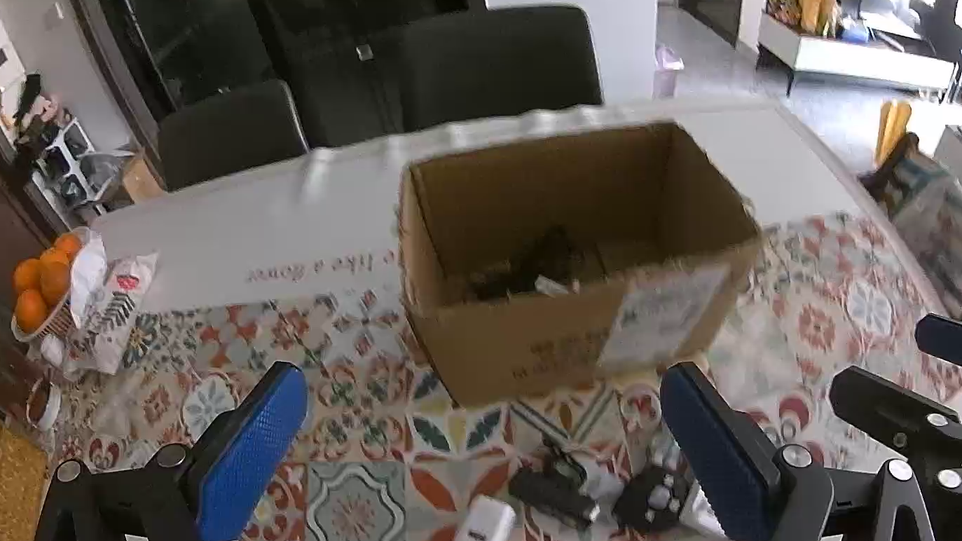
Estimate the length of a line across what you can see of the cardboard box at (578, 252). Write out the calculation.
Physical size ≈ 19.7 cm
Edges: (556, 136), (602, 375)
Apparent size = sqrt((602 - 556)^2 + (375 - 136)^2) = 243 px
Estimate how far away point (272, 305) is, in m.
0.463
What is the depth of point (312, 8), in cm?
129.3
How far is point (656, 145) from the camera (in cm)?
34.9
